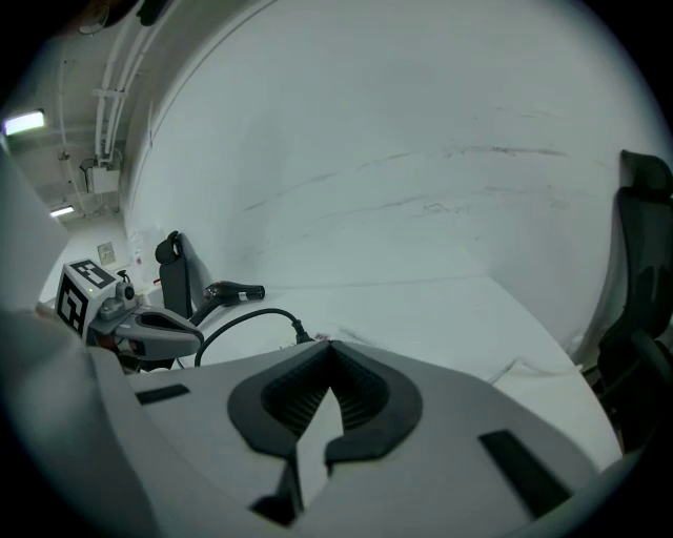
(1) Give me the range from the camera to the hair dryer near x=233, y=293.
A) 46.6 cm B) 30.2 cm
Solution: A)
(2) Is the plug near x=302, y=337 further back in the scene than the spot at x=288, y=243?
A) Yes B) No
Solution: B)
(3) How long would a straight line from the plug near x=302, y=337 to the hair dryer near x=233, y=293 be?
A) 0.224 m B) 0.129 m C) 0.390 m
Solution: C)
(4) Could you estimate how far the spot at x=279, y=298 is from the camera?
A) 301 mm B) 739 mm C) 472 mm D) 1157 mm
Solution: C)
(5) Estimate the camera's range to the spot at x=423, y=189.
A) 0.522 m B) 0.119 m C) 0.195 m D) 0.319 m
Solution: D)
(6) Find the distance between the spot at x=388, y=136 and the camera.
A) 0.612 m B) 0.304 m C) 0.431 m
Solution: B)
